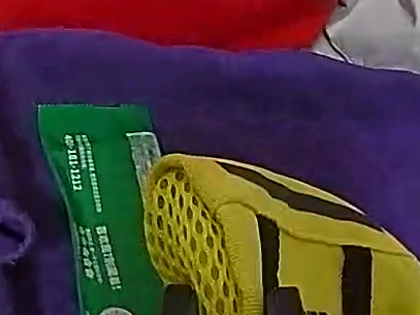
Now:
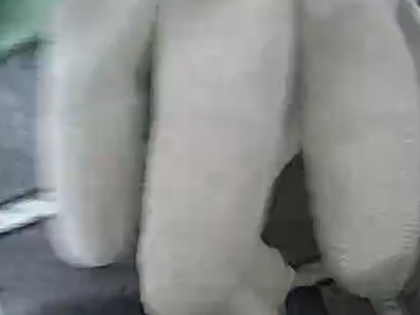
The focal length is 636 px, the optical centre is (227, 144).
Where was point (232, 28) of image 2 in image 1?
out of view
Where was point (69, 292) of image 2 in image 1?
out of view
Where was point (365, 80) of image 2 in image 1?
out of view
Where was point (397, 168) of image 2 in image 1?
out of view
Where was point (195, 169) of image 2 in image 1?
out of view
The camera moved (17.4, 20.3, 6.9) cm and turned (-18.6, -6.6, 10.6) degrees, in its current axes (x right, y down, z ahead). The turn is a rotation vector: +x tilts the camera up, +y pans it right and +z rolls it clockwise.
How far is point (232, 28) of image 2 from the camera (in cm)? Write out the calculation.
Match in image 1: out of view, so can't triangulate
Depth: about 10.5 cm
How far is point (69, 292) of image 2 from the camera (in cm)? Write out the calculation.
Match in image 1: out of view, so can't triangulate
Depth: about 12.8 cm
